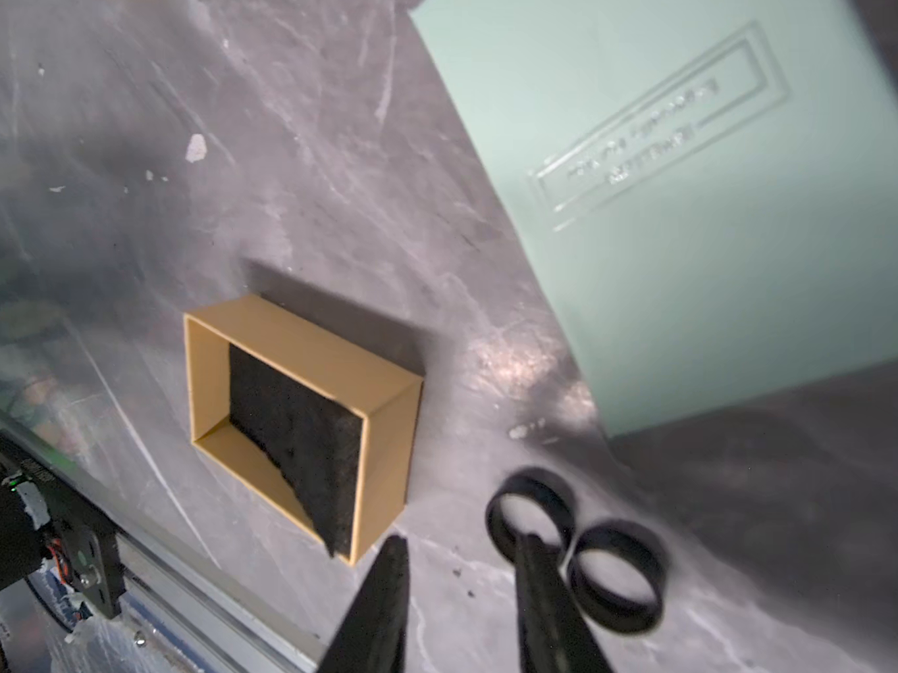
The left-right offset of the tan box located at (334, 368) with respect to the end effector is 3.3 cm left.
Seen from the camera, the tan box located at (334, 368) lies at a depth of 12.6 cm.
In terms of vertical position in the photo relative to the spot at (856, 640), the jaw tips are further up.
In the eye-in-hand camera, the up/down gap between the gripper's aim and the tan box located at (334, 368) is 1.7 cm up.
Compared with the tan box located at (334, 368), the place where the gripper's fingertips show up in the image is lower.
